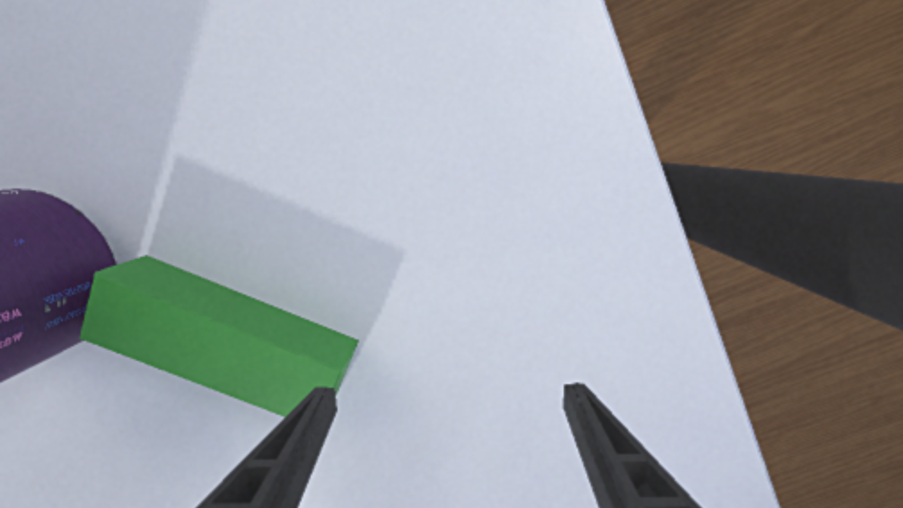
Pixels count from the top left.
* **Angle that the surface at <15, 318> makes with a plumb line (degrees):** 0
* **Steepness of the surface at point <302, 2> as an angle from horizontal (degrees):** 0
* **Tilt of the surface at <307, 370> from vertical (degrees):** 89
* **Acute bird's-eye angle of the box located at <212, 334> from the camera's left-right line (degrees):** 23
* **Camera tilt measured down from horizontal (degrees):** 75
